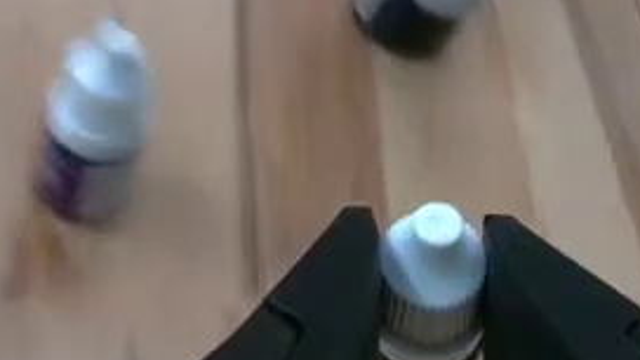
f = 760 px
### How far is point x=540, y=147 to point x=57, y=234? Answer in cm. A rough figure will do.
Estimated: 15 cm.

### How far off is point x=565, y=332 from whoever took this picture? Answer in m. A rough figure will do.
The camera is 0.07 m from point x=565, y=332.

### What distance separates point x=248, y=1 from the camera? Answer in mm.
Estimated at 225 mm.

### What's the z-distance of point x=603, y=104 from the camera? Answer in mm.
It's about 266 mm away.

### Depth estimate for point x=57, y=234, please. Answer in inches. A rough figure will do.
The camera is 6 in from point x=57, y=234.

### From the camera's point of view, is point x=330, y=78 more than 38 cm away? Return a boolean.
false

